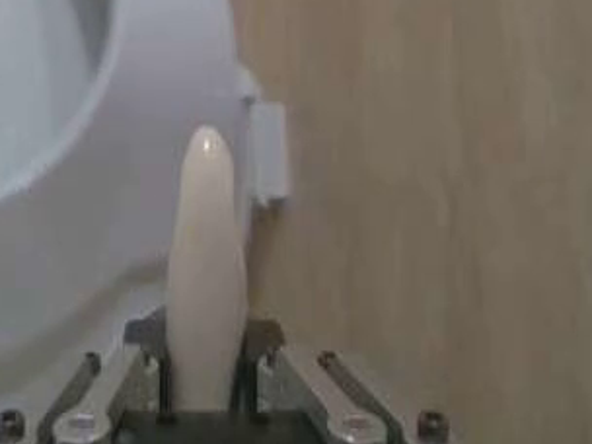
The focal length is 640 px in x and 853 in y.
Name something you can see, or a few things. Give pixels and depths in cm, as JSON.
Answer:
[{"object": "brush", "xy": [203, 250], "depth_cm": 17.2}]

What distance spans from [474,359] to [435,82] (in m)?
0.21

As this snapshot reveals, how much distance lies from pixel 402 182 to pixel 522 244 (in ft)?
0.43

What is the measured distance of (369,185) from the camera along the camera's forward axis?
29.00 inches

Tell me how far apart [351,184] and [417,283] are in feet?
0.38

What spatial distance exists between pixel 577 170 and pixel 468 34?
139mm

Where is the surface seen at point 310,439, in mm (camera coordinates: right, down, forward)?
(2, 34, 140)

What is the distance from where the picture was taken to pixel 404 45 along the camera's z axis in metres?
0.70

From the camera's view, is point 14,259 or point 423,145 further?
point 423,145

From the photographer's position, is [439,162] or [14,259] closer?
[14,259]

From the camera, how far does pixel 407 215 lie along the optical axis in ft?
2.31

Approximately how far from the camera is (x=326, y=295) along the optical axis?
782 mm

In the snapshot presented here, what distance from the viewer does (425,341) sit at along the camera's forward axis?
27.36 inches

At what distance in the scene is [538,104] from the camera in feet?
1.99

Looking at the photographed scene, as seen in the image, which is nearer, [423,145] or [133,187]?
[133,187]

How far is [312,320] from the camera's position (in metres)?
0.80

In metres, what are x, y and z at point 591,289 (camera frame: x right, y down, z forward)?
(0.238, 0.039, 0.587)

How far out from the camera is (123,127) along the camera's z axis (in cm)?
32.5
